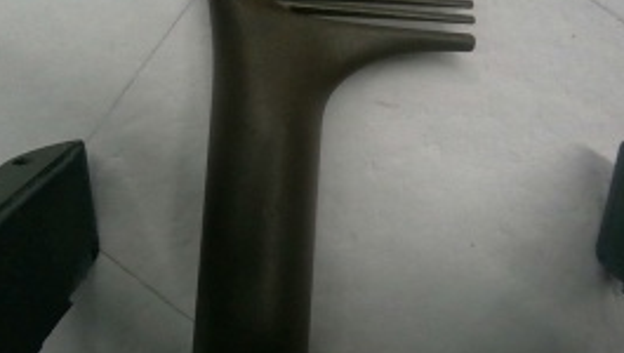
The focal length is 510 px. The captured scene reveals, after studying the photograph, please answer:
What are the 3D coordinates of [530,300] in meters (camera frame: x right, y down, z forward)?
(0.041, 0.023, 0.098)

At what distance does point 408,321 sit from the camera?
98mm

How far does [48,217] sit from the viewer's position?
7.1cm

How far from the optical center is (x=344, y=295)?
0.320ft

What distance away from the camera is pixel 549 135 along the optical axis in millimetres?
97

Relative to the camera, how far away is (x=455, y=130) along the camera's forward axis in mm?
97

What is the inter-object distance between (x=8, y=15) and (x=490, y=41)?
93 mm

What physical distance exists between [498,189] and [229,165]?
0.050 m

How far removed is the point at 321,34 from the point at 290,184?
2.6cm

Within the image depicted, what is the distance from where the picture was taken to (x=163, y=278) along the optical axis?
9.7 centimetres

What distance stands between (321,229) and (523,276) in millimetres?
39

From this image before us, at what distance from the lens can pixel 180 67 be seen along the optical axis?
0.096 m

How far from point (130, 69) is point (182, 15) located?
0.014 meters

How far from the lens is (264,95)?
0.274 feet

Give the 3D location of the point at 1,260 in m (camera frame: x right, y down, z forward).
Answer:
(-0.038, 0.010, 0.062)

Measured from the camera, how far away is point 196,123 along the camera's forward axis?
9.6cm

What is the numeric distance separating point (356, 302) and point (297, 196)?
0.026 m

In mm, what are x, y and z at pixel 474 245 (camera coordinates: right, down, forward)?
(30, 13, 98)
